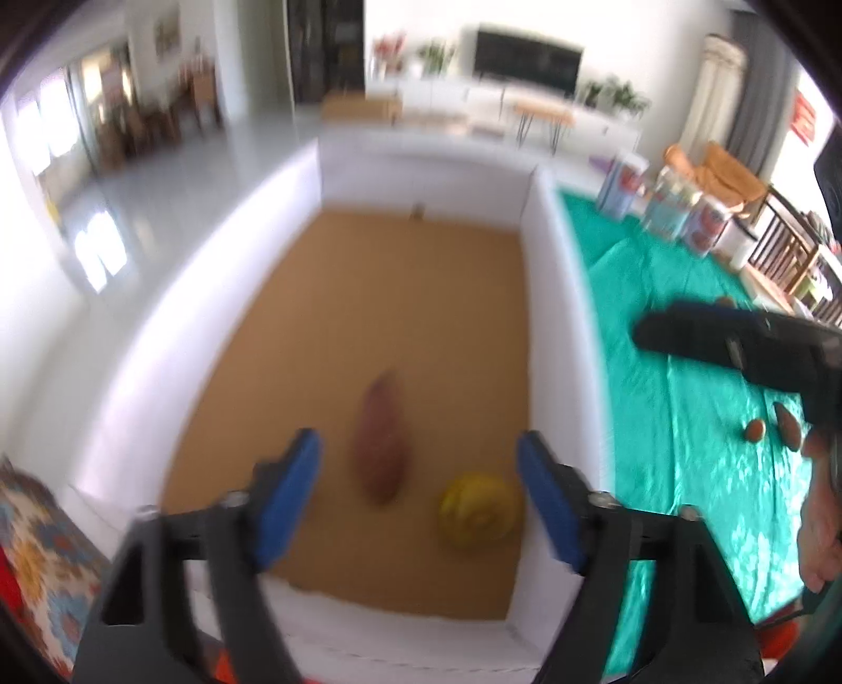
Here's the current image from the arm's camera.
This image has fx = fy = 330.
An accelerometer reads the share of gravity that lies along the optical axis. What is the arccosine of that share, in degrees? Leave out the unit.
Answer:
36
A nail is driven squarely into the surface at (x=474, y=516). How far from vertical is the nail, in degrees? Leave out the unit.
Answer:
22
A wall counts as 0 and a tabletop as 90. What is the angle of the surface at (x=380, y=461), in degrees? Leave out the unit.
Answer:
82
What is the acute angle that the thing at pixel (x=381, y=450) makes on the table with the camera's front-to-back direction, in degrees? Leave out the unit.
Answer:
8
